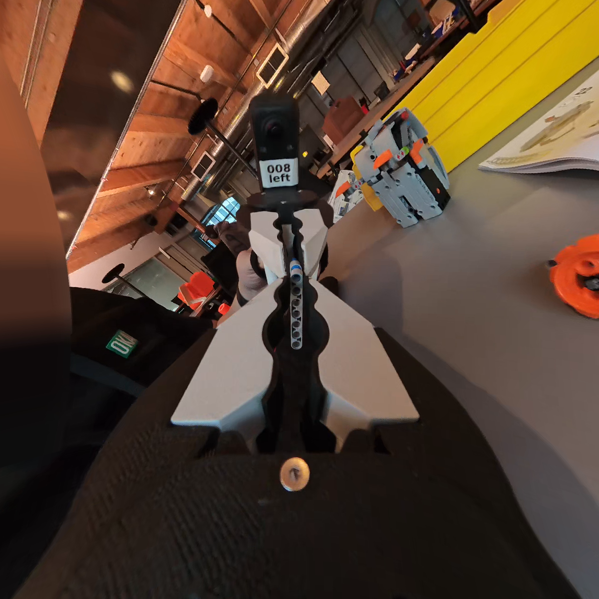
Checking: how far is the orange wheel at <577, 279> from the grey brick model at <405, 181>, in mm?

208

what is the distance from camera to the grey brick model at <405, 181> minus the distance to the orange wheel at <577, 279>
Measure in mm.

166

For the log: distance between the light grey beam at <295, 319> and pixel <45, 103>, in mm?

3787

